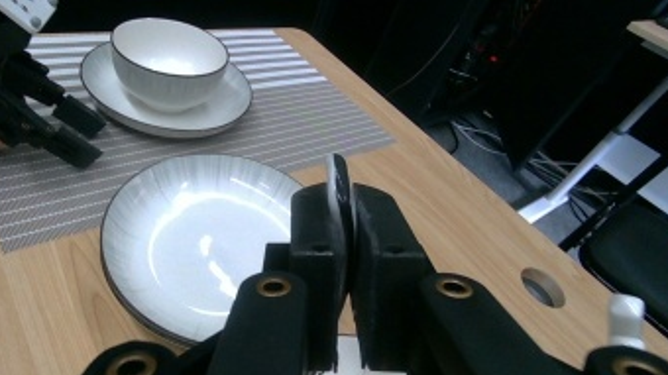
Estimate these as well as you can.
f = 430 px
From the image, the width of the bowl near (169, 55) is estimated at 11.1 cm.
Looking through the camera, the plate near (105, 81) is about 45.7 cm away.
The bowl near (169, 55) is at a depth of 47.3 cm.
